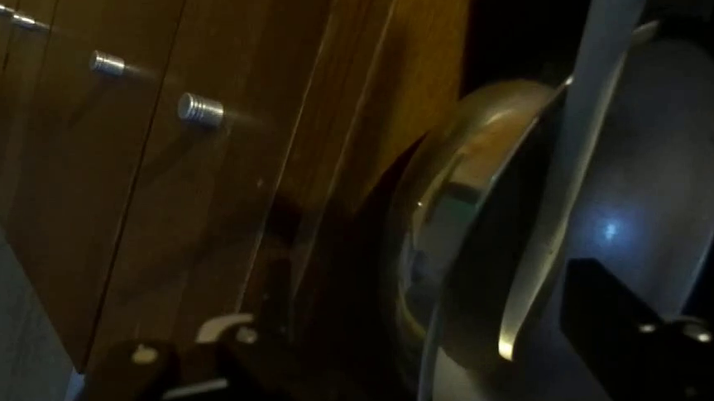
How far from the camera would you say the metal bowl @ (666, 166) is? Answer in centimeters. ~26.9cm
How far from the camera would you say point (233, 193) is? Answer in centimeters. ~25.8cm
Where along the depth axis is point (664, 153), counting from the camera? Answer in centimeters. ~26.4cm
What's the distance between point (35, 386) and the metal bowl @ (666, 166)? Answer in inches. ~57.3in
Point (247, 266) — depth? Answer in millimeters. ~243mm
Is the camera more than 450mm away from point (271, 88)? no
